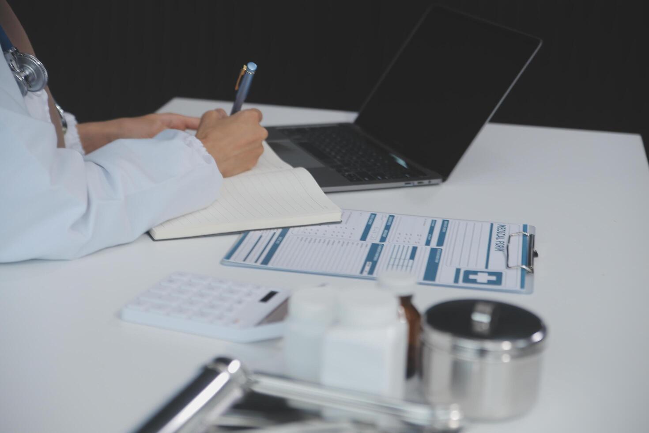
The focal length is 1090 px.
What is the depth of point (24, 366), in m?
0.823
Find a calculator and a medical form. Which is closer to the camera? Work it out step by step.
Calculator: at (211, 307), depth ≈ 86.7 cm
Medical form: at (398, 251), depth ≈ 99.5 cm
Comparison: 86.7 < 99.5
Answer: calculator
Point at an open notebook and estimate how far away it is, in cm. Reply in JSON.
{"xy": [257, 203], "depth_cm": 108.4}
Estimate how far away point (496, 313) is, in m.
0.747
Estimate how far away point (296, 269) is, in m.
0.960
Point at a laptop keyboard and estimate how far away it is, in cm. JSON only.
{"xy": [350, 153], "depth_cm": 127.7}
